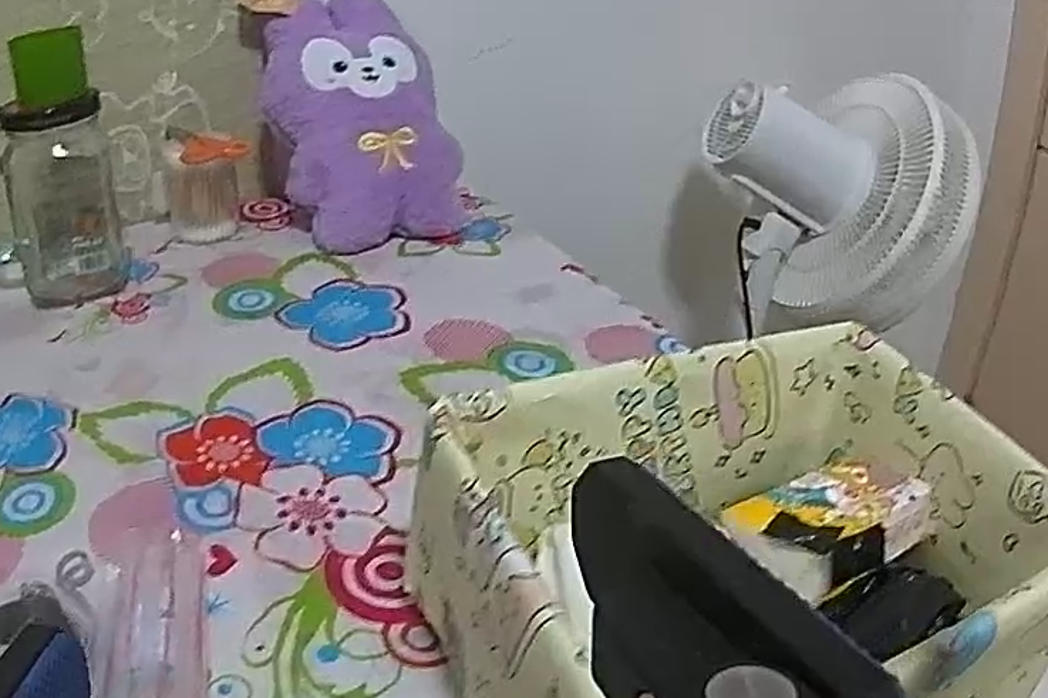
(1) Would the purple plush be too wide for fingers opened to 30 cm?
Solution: no
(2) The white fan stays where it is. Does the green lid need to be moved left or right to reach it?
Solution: right
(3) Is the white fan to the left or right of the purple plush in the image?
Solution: right
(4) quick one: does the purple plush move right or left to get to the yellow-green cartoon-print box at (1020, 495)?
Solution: right
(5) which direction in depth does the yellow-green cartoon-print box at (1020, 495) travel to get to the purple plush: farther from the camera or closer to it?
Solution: farther
